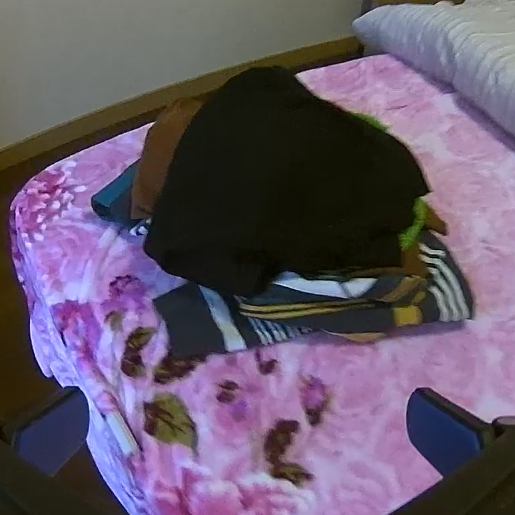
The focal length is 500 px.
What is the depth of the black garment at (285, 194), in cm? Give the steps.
Real size ≈ 26.5 cm
Edge pixels: (176, 151), (397, 238)
Size in the image = √((397 − 176)² + (238 − 151)²) = 238 px
Depth = focal length × real size ÷ size in the image = 500 × 26.5 ÷ 238 = 55.7 cm
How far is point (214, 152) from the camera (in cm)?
52.6
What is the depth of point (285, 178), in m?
0.51
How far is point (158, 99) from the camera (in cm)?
163.0
